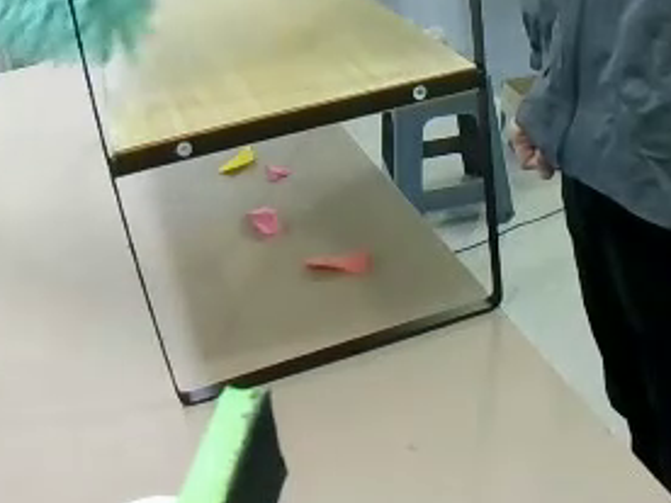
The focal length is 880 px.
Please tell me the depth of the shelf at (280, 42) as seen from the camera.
roughly 21.9 inches
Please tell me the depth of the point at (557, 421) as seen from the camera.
roughly 17.9 inches
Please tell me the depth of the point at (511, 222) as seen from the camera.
roughly 93.7 inches
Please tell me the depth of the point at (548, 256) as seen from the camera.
roughly 87.0 inches
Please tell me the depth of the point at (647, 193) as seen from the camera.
roughly 25.6 inches
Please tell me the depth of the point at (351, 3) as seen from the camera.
roughly 24.5 inches
